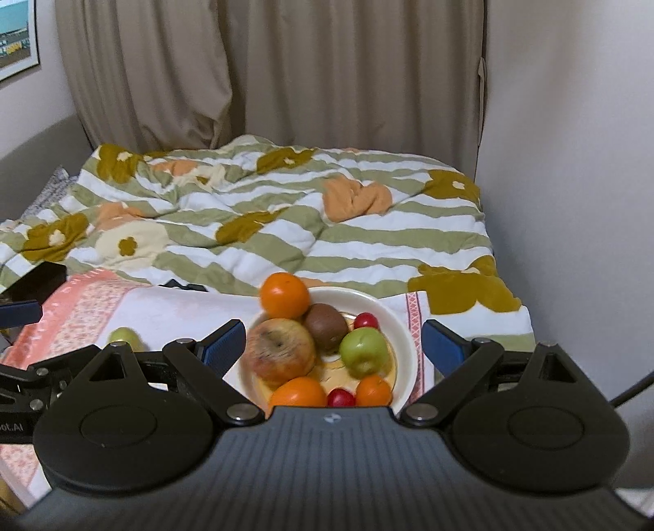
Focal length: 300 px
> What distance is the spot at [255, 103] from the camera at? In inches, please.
approximately 50.1 inches
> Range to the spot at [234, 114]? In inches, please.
approximately 51.2 inches
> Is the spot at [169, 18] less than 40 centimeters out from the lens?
nope
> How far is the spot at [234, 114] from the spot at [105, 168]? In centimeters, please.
approximately 65.3 centimeters
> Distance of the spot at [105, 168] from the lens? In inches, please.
approximately 38.9 inches
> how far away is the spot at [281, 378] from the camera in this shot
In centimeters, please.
approximately 28.0 centimeters
